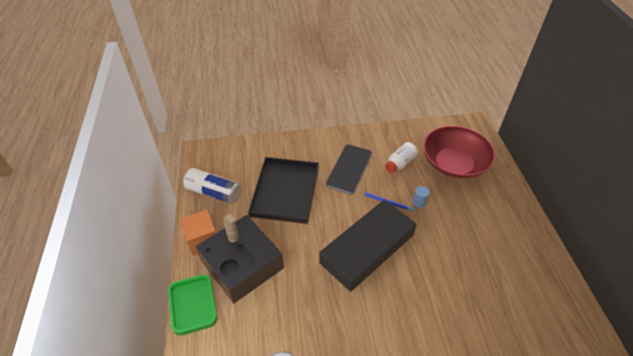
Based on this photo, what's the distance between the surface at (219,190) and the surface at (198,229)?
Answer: 12.6 cm.
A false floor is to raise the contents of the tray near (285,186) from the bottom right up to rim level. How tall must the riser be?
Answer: 1.7 cm.
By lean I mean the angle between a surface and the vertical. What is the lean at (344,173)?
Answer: 90°.
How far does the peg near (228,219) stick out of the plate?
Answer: 6.7 cm.
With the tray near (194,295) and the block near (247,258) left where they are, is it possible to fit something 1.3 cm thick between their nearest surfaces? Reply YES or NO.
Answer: NO.
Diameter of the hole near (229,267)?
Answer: 3.8 cm.
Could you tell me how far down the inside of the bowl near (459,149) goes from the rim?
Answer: 4.4 cm.
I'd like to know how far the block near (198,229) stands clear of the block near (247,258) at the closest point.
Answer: 0.7 cm.
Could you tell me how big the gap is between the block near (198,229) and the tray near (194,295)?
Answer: 6.1 cm.
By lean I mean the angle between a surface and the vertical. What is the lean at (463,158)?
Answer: 90°.
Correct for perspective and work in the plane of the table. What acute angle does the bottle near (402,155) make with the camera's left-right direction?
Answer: 47°.
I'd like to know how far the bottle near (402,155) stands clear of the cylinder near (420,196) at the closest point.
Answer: 8.1 cm.
